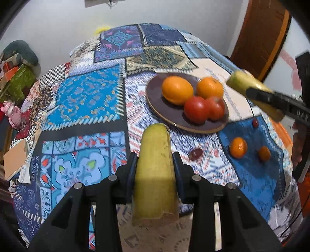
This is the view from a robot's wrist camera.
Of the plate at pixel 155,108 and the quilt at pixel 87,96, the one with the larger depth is the quilt.
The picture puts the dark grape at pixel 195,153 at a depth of 6.8 in.
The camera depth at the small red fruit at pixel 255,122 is 9.2 in.
